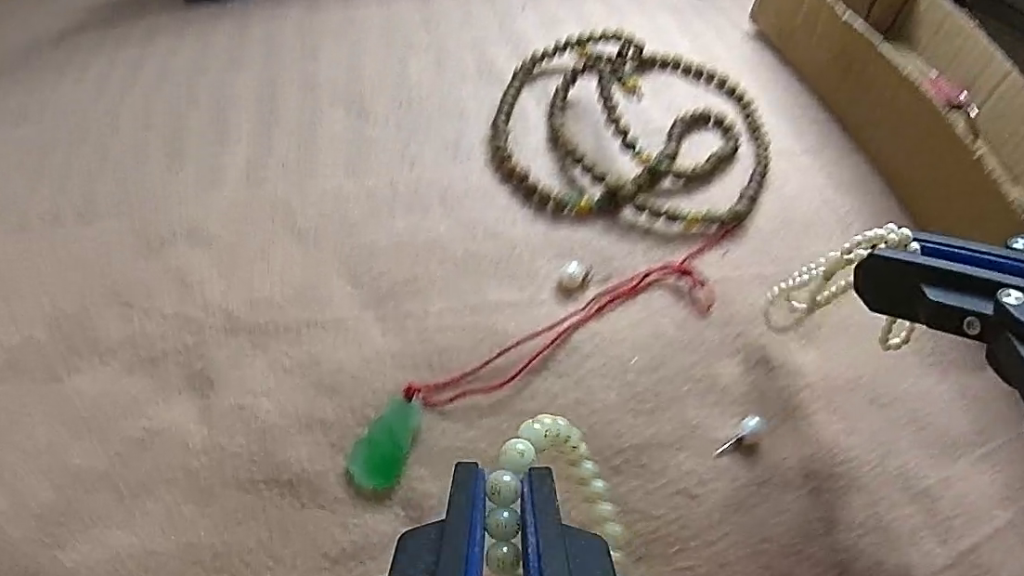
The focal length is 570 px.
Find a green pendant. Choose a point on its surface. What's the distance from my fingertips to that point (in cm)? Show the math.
Where the fingertips would meet: at (498, 486), depth ≈ 13.1 cm
Green pendant: at (385, 449), depth ≈ 16.6 cm
Forward = object depth − fingertip depth = 16.6 − 13.1 = 3.5 cm
Right of the fingertips ≈ -3.3 cm
Down from the fingertips ≈ -0.1 cm
Total distance = √(forward² + right² + down²) = √(3.5² + (-3.3)² + (-0.1)²) = 4.8 cm
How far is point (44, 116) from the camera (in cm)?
22.8
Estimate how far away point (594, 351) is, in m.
0.185
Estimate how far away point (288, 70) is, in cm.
24.5
